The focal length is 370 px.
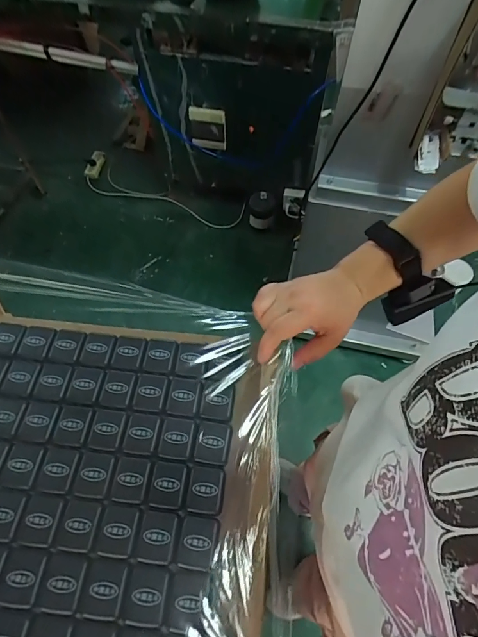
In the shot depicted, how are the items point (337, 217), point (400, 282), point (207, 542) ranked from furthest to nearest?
point (337, 217)
point (400, 282)
point (207, 542)

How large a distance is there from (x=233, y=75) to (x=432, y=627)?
135.7cm

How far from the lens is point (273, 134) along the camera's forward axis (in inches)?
54.00

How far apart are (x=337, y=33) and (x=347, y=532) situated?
3.145 ft

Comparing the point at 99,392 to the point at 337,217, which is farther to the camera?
the point at 337,217

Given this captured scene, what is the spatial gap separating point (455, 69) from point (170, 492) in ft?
2.748

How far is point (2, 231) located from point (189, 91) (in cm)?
97.6

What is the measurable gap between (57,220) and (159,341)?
60.46 inches

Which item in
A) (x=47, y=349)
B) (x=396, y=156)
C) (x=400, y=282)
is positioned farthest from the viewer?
(x=396, y=156)

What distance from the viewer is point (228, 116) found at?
1294 mm

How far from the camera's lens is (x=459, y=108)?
721 mm

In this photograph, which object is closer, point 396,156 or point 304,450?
point 396,156

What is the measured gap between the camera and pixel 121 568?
338 millimetres

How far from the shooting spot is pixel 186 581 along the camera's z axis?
33.4 cm

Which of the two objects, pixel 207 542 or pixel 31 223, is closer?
pixel 207 542

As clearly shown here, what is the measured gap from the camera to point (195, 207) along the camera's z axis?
1.706m

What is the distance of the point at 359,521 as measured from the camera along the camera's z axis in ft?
0.915

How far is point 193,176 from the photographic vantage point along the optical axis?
156.3 cm

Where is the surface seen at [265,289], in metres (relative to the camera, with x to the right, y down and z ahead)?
(0.029, -0.031, 0.397)

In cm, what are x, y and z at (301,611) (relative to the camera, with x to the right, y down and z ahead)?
(16.3, 76.7, 96.7)

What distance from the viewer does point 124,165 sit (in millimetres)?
1653

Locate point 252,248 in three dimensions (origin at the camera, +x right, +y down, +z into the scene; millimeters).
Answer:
(61, -324, 1724)

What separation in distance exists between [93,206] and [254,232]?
771 millimetres
